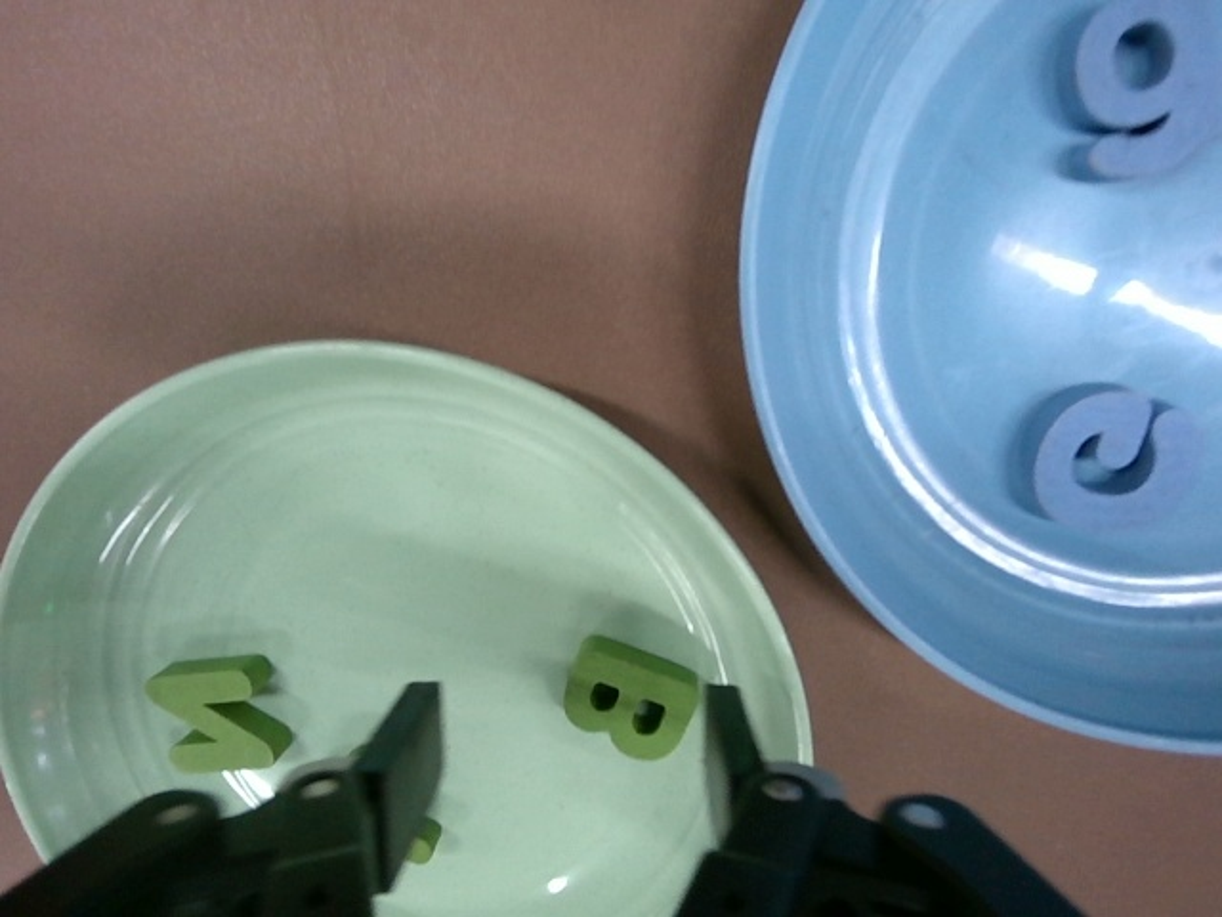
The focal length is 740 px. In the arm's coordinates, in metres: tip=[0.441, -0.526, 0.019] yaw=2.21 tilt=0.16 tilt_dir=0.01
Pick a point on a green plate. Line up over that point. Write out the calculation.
Green plate: at (379, 516)
Where the gripper would land: (580, 708)
Gap right in the image ≈ -0.049 m
Gap up in the image ≈ 0.046 m
Image right, in the arm's axes = (cos(yaw), sin(yaw)) = (cos(2.21), sin(2.21)) = (-0.597, 0.803)
Image up, in the arm's axes = (-sin(yaw), cos(yaw)) = (-0.803, -0.597)
Move = gap right · image right + gap up · image up = -0.049 · (-0.597, 0.803) + 0.046 · (-0.803, -0.597) = (-0.008, -0.067) m
Goal = tip + move = (0.441, -0.526) + (-0.008, -0.067) = (0.433, -0.593) m
Distance to move = √((-0.008)² + (-0.067)²) = 0.067 m
Lined up to begin with (within 0.02 m)? 0.067 ≥ 0.02, so no
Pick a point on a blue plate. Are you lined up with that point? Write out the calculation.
Blue plate: at (951, 285)
Where the gripper would land: (580, 708)
Gap right in the image ≈ 0.081 m
Gap up in the image ≈ 0.098 m
Image right, in the arm's axes = (cos(yaw), sin(yaw)) = (cos(2.21), sin(2.21)) = (-0.597, 0.803)
Image up, in the arm's axes = (-sin(yaw), cos(yaw)) = (-0.803, -0.597)
Move = gap right · image right + gap up · image up = 0.081 · (-0.597, 0.803) + 0.098 · (-0.803, -0.597) = (-0.127, 0.007) m
Goal = tip + move = (0.441, -0.526) + (-0.127, 0.007) = (0.314, -0.519) m
Distance to move = √((-0.127)² + 0.007²) = 0.127 m
Lined up (within 0.02 m)? 0.127 ≥ 0.02, so no
